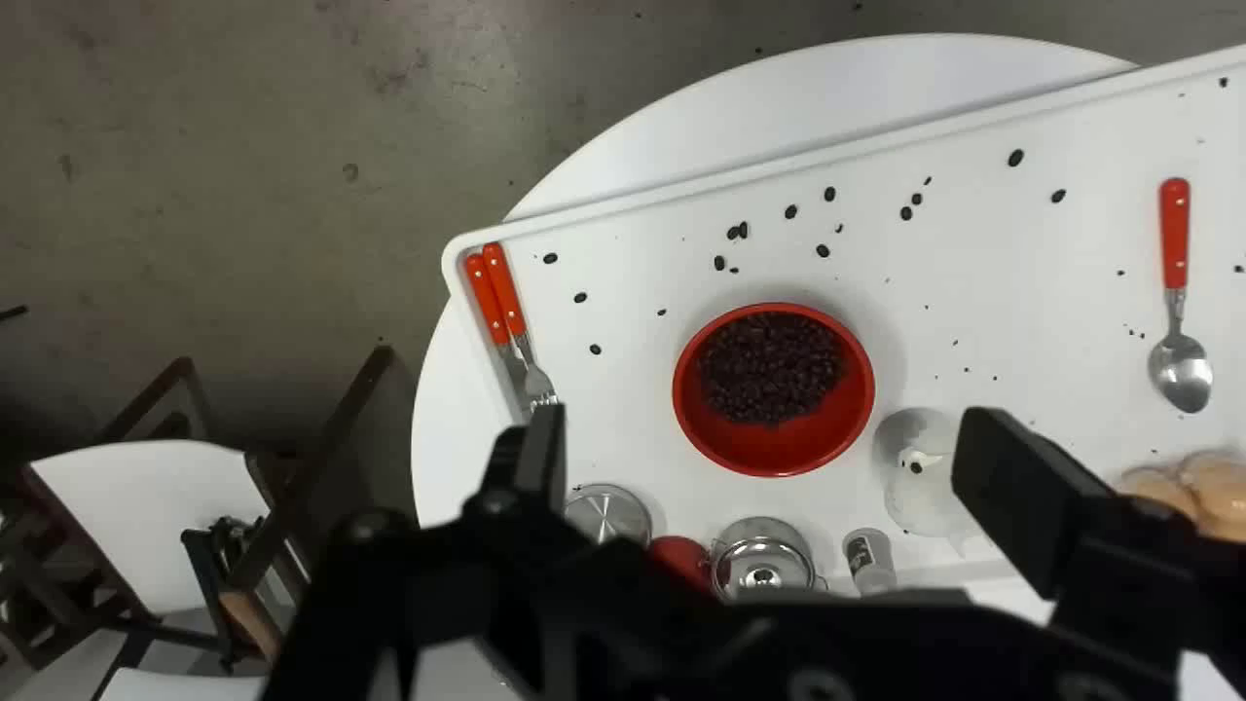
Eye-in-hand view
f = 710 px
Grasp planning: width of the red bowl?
6.6 inches
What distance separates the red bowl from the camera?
25.5 inches
